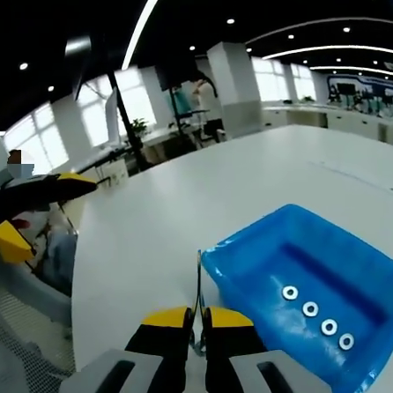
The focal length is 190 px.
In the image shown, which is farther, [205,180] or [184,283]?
[205,180]

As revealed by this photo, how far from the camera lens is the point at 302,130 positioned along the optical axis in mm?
784

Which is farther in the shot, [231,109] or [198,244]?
[231,109]

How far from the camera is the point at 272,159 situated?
477mm

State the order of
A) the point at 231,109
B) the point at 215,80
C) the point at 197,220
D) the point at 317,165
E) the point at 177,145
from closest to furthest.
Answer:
the point at 197,220, the point at 317,165, the point at 231,109, the point at 177,145, the point at 215,80

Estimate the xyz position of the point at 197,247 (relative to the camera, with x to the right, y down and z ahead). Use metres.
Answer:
(0.001, 0.068, 0.244)

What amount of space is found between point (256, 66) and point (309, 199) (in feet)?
18.18

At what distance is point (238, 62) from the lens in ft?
10.23

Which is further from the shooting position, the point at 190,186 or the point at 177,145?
the point at 177,145

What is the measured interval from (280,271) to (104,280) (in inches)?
9.06

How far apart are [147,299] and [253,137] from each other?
0.78 metres

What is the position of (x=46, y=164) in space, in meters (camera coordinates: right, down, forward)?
(-3.368, -0.842, 3.144)

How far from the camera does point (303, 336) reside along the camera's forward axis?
0.329 ft

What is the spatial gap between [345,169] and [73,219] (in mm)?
3257

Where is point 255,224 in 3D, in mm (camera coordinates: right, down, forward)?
(59, 28, 175)

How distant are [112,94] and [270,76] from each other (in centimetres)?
549.4

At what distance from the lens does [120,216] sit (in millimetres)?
388

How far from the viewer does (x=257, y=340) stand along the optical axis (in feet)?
0.19

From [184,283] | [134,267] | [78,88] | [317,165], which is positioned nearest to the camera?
[184,283]

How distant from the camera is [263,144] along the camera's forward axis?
64.8 cm

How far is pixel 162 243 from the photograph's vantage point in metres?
0.27

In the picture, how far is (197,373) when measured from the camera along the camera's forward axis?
3.88 inches

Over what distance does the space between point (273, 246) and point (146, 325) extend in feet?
0.54
